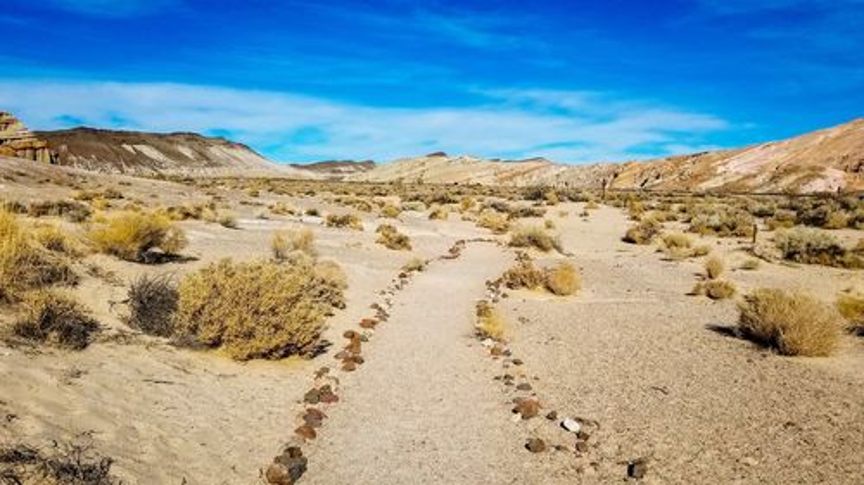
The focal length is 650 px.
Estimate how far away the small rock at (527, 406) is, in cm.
748.4
